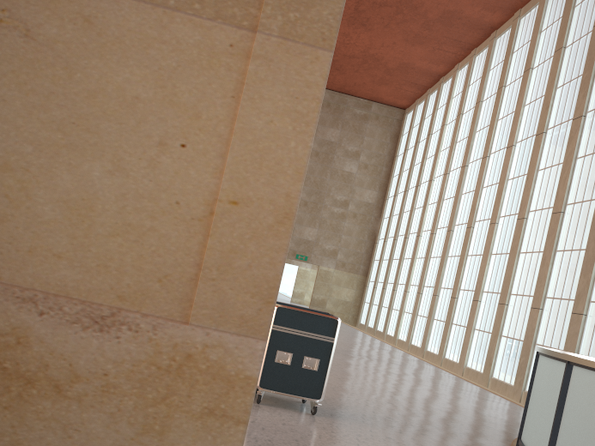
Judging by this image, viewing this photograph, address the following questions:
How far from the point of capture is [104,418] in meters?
5.09

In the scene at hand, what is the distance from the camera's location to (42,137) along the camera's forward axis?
17.0 ft

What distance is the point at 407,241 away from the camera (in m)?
49.3

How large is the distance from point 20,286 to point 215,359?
139 cm

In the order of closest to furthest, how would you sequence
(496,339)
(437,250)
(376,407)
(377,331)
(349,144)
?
(376,407)
(496,339)
(437,250)
(377,331)
(349,144)

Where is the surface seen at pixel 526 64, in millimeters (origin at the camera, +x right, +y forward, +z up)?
(10273, 34169, 7079)

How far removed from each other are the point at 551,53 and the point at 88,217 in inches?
1181

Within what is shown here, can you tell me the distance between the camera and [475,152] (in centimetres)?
3921

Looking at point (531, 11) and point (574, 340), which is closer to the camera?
point (574, 340)

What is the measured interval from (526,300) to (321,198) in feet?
108

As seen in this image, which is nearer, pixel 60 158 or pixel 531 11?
pixel 60 158

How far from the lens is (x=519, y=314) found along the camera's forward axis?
2821cm

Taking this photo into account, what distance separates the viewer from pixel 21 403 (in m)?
5.05

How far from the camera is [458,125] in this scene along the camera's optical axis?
43.4 m

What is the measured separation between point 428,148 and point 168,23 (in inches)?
1797

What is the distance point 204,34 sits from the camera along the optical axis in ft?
17.5

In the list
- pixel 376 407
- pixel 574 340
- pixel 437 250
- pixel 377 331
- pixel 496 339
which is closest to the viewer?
pixel 376 407

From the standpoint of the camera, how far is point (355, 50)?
49334 mm

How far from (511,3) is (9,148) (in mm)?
35467

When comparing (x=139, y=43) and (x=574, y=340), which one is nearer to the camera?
(x=139, y=43)

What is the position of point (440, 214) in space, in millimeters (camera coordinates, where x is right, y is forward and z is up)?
(8101, 42991, 459)

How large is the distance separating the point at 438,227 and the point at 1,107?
38980mm

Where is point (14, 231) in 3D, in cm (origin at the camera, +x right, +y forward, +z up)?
(-188, 514, -6)
